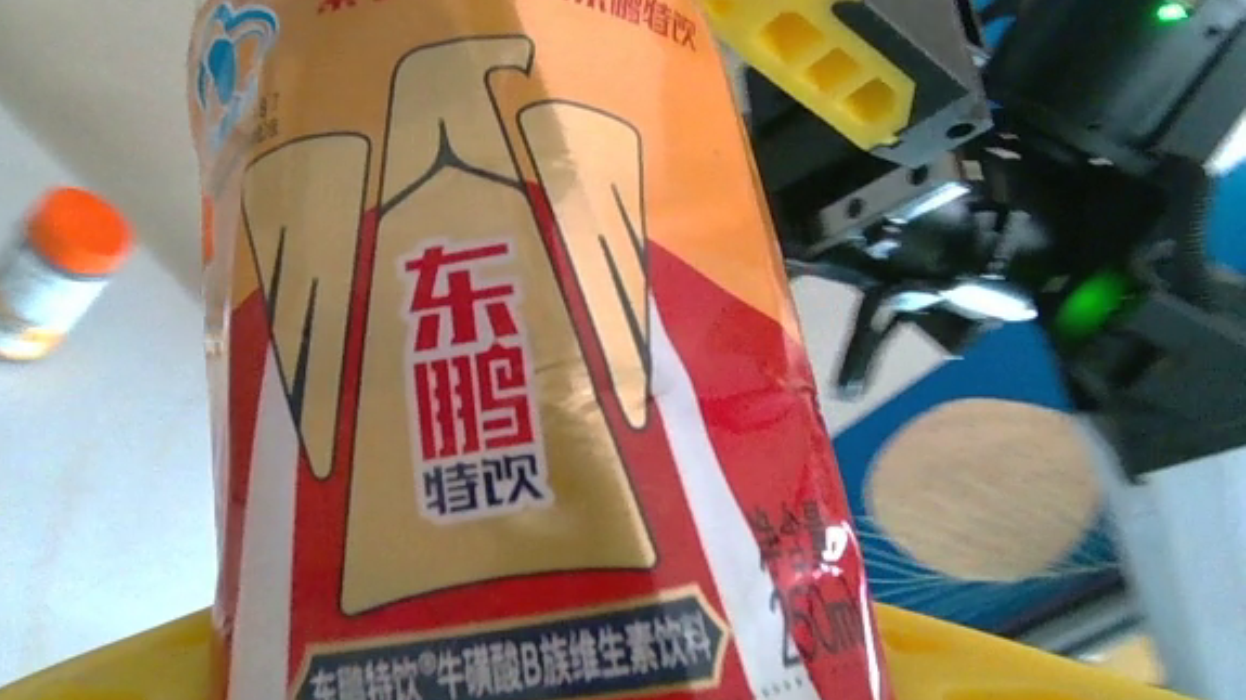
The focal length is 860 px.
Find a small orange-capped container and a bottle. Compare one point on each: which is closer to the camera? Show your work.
Small orange-capped container: pixel (20, 308), depth ≈ 49.0 cm
Bottle: pixel (540, 597), depth ≈ 5.3 cm
Compare the depths: 5.3 < 49.0
Closer to the camera: bottle
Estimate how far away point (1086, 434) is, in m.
0.30
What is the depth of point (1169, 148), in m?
0.25
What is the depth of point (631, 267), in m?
0.06
